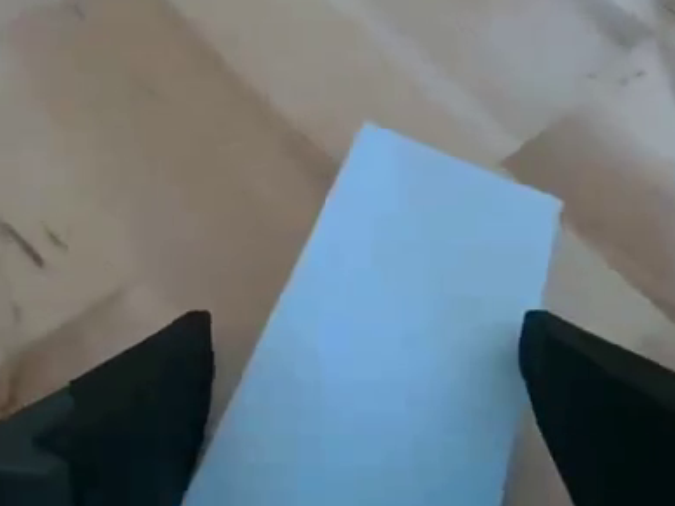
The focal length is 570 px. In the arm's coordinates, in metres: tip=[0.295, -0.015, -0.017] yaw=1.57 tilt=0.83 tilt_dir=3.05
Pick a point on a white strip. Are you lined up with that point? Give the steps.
White strip: at (394, 353)
Going straight down, the gripper lands at: (377, 342)
Gap right in the picture ≈ 0.003 m
Gap up in the picture ≈ -0.002 m
Picture right, in the arm's axes = (cos(yaw), sin(yaw)) = (cos(1.57), sin(1.57)) = (0.001, 1.000)
Picture up, in the arm's axes = (-sin(yaw), cos(yaw)) = (-1.000, 0.001)
Move = gap right * picture right + gap up * picture up = 0.003 * (0.001, 1.000) + (-0.002) * (-1.000, 0.001) = (0.002, 0.003) m
Goal = tip + move = (0.295, -0.015) + (0.002, 0.003) = (0.297, -0.012) m
Distance to move = sqrt(0.002^2 + 0.003^2) = 0.004 m
Lined up (within 0.02 m)? 0.004 < 0.02, so yes
